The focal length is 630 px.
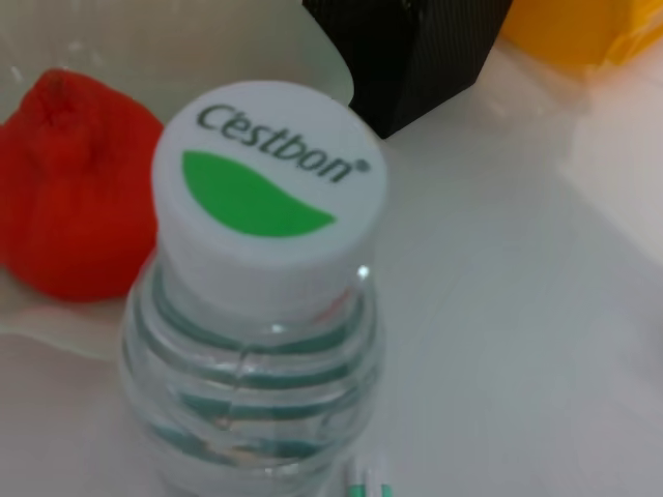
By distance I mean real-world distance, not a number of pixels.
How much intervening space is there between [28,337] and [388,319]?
0.14 meters

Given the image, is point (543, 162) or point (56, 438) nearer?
point (56, 438)

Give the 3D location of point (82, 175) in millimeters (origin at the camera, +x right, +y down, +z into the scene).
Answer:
(-86, -27, 226)

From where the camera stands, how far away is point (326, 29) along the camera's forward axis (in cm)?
30.9

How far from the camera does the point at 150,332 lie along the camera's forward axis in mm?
204

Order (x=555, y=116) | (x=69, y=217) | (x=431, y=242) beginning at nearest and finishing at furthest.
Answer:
(x=69, y=217) < (x=431, y=242) < (x=555, y=116)

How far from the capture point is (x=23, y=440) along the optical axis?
0.23 m

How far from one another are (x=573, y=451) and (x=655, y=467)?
0.111 ft

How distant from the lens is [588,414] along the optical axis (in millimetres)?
261

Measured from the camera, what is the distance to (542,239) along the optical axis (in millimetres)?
303

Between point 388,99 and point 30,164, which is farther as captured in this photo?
point 388,99

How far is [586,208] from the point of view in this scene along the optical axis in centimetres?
31.6

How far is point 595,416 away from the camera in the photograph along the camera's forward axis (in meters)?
0.26

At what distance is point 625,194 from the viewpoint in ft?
1.06

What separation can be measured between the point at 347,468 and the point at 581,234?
0.530ft

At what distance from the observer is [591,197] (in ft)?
1.05

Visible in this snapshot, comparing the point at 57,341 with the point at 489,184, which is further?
the point at 489,184

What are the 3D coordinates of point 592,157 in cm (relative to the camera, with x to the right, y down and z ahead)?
(14.0, -4.9, 33.3)

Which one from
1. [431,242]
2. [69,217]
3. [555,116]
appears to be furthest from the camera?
[555,116]

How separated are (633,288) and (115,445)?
235 mm

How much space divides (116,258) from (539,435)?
0.587 ft

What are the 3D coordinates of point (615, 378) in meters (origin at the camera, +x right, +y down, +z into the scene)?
(0.124, 0.054, 0.271)

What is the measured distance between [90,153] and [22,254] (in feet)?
0.15
